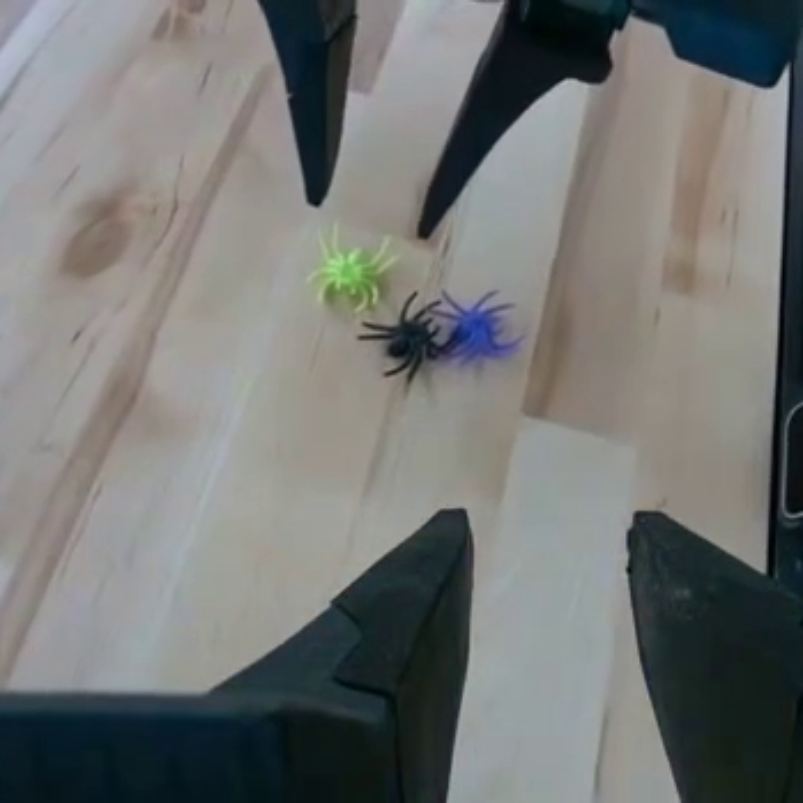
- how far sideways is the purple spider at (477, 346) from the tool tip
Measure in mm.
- left: 15 mm
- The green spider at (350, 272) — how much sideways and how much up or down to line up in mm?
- left: 61 mm and up: 14 mm
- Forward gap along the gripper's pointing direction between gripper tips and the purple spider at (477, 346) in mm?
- 165 mm
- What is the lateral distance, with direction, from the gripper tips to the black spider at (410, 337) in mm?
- left: 39 mm
